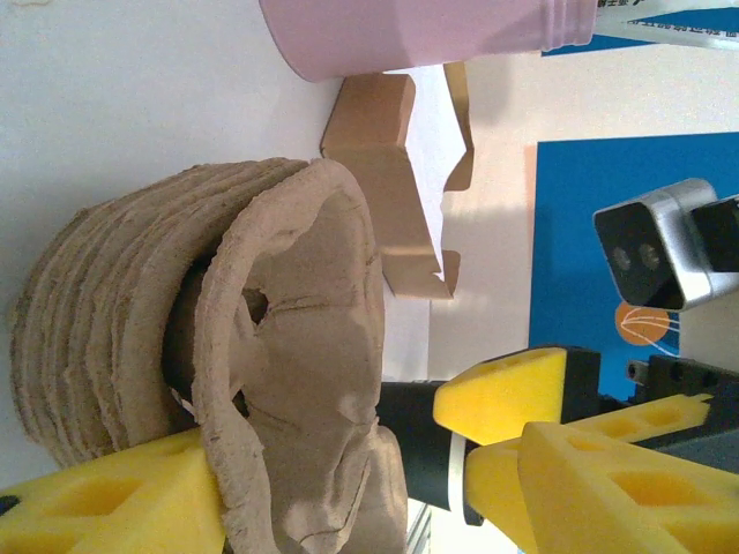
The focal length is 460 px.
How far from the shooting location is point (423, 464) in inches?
10.66

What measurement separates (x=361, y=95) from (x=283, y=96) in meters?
0.07

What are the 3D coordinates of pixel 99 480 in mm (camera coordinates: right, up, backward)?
(-42, -32, -70)

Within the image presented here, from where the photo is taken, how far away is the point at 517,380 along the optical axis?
19.8 centimetres

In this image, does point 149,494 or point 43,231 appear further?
point 43,231

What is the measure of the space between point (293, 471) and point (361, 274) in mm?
64

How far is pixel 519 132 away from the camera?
607 mm

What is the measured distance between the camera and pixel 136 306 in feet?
0.27

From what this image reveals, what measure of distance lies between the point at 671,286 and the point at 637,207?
30 mm

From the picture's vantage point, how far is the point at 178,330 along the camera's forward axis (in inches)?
3.52

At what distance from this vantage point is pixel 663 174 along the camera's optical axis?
0.55 meters

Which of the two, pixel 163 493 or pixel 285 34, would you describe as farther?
pixel 285 34

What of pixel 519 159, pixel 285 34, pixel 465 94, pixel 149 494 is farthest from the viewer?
pixel 519 159

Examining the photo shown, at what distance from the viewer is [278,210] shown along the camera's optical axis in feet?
0.30

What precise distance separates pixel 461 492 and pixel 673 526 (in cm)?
22.4

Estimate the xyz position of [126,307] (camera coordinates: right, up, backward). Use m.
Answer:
(-0.045, -0.006, -0.083)

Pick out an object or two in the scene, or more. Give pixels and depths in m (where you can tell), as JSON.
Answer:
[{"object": "brown pulp cup carriers", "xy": [289, 347], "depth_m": 0.156}, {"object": "thin white ring", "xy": [457, 472]}]

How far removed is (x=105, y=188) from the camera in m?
0.15
